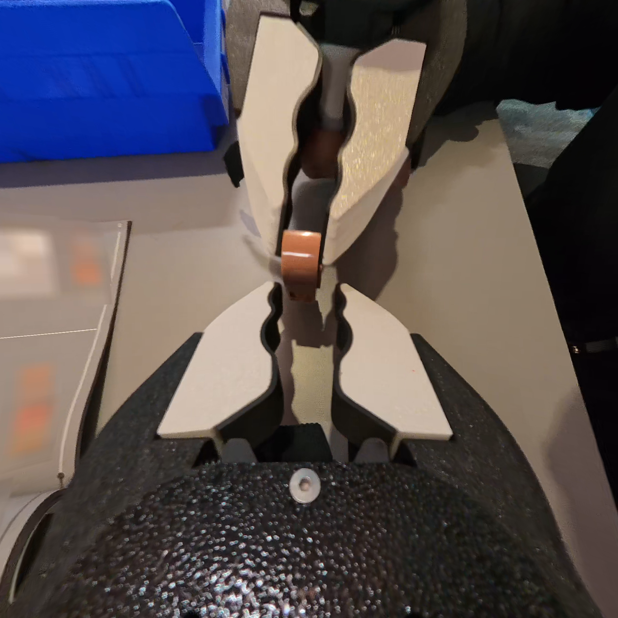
[request] What's the distance from my viewpoint to pixel x=250, y=303?
[A] 25.6 centimetres
[B] 10.8 centimetres
[C] 7.0 centimetres
[D] 16.6 centimetres
[reply] [B] 10.8 centimetres
[request] What distance separates pixel x=577, y=303 from the camera?
[A] 35.6 centimetres
[B] 19.4 centimetres
[reply] [B] 19.4 centimetres
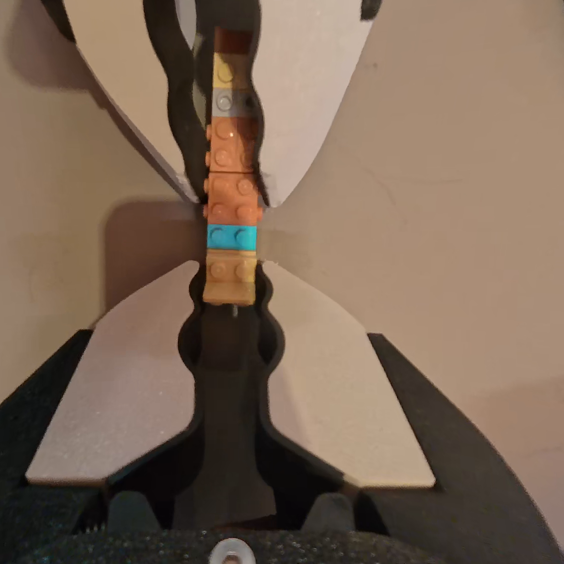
[request] What's the distance from my viewpoint to pixel x=488, y=42?
[A] 63.6 centimetres
[B] 17.3 centimetres
[C] 33.2 centimetres
[reply] [B] 17.3 centimetres
[request] What distance separates pixel x=191, y=188 from the camera?
[A] 12.2 centimetres
[B] 3.4 centimetres
[C] 23.3 centimetres
[D] 6.4 centimetres
[reply] [A] 12.2 centimetres
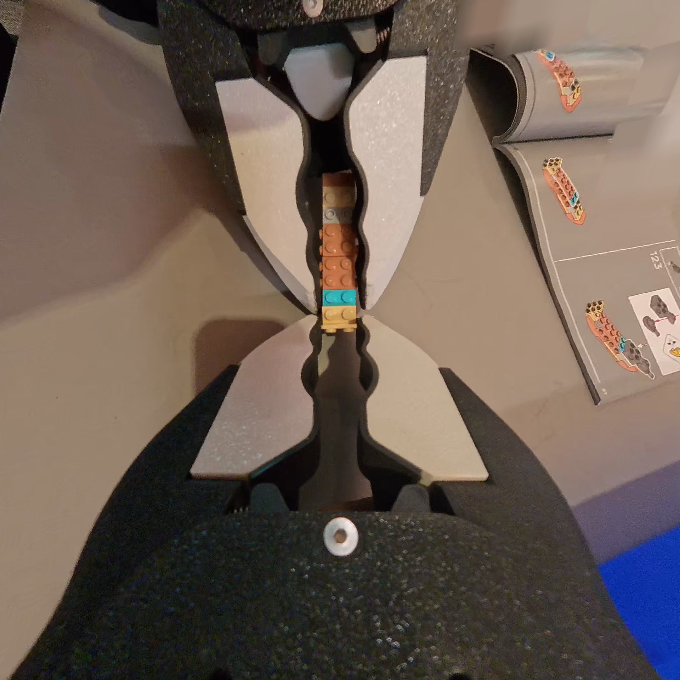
[request] What's the distance from my viewpoint to pixel x=118, y=168?
[A] 15.8 centimetres
[B] 23.5 centimetres
[C] 51.9 centimetres
[D] 34.9 centimetres
[reply] [A] 15.8 centimetres
[request] What distance separates pixel x=486, y=201 from the camera?
[A] 28.3 centimetres
[B] 19.7 centimetres
[C] 40.6 centimetres
[reply] [B] 19.7 centimetres
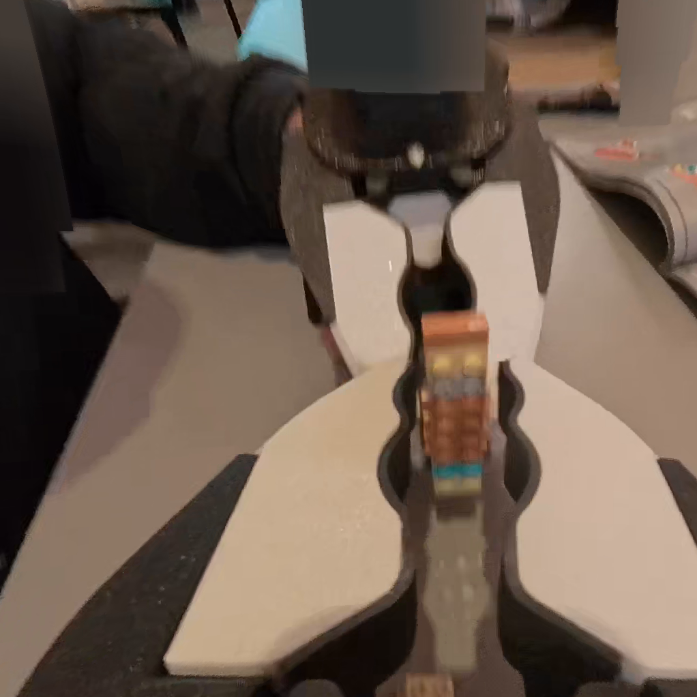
[request] What's the distance from my viewpoint to pixel x=552, y=367?
[A] 39.3 centimetres
[B] 15.1 centimetres
[C] 24.3 centimetres
[reply] [C] 24.3 centimetres
[request] What distance separates pixel x=199, y=444 from the camera?
[A] 39.9 centimetres
[B] 59.8 centimetres
[C] 26.7 centimetres
[D] 89.5 centimetres
[reply] [C] 26.7 centimetres
